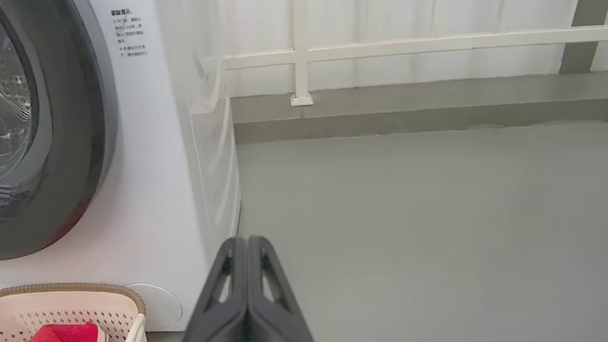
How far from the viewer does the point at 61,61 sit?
359mm

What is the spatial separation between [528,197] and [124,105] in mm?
865

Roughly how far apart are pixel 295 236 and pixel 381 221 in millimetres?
186

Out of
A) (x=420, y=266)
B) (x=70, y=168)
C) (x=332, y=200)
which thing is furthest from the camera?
(x=332, y=200)

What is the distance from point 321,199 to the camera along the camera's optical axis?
98.4 centimetres

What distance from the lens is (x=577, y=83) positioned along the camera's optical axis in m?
1.387

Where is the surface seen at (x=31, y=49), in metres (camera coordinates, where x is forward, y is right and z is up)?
(0.362, -0.269, 0.122)

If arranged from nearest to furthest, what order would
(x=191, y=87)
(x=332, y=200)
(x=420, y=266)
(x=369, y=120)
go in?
(x=191, y=87), (x=420, y=266), (x=332, y=200), (x=369, y=120)

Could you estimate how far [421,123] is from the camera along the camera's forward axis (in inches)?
51.09

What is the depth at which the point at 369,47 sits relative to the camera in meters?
1.253

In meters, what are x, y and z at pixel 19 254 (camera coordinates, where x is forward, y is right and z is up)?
(0.468, -0.370, -0.109)

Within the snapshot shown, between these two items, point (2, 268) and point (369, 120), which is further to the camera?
point (369, 120)

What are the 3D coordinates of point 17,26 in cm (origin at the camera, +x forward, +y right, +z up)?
(35.3, -27.9, 14.2)

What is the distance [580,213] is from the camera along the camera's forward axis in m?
0.891

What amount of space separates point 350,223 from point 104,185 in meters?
0.552

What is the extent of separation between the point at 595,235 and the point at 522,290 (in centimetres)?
23.2

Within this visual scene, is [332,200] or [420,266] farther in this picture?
[332,200]

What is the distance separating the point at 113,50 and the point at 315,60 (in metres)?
0.901

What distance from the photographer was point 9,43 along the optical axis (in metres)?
0.399

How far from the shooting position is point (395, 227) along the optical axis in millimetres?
873

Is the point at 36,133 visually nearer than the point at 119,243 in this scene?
Yes

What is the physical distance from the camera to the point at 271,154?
1199 mm

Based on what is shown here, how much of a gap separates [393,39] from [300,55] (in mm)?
301
